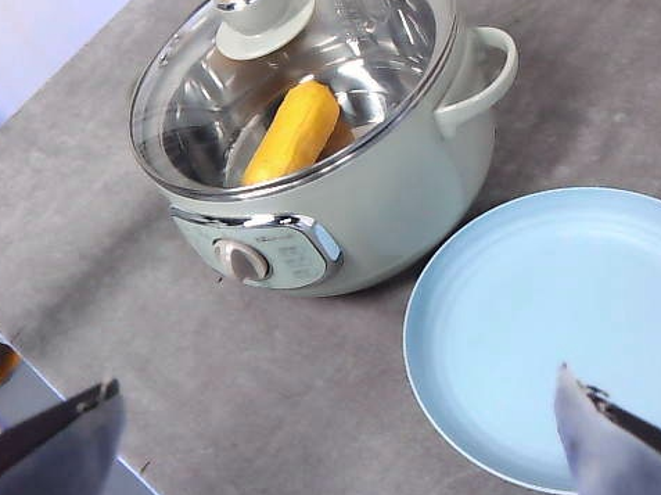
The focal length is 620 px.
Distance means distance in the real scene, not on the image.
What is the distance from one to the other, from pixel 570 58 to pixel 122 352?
1.451ft

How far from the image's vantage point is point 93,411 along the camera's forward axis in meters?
0.112

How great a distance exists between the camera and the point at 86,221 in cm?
64.3

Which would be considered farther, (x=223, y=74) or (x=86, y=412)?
(x=223, y=74)

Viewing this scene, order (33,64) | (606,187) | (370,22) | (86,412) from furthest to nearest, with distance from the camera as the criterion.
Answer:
(33,64) > (370,22) > (606,187) > (86,412)

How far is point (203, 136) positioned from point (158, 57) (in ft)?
0.221

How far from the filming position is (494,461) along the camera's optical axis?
0.345 metres

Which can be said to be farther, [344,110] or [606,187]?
[344,110]

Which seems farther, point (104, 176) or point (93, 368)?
point (104, 176)

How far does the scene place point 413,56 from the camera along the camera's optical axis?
0.481 metres

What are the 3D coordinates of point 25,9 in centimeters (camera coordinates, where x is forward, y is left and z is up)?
(137.9, 65.0, 50.8)

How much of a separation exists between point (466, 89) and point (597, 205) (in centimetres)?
12.0

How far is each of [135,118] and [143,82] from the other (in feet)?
0.113

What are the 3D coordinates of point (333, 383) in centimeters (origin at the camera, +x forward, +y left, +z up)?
(42.9, -0.2, -9.4)

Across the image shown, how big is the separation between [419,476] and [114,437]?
0.284 metres

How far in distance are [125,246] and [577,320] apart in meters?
0.411

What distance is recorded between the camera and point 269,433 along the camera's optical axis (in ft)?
1.396

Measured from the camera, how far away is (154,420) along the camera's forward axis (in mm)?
469

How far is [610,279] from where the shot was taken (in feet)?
1.281

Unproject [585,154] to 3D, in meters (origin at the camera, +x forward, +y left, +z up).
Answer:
(0.459, -0.187, 0.068)

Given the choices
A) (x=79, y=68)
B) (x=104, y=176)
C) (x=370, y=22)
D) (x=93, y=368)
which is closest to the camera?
(x=370, y=22)

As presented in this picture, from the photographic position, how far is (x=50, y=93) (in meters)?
0.828

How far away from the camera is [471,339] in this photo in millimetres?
403
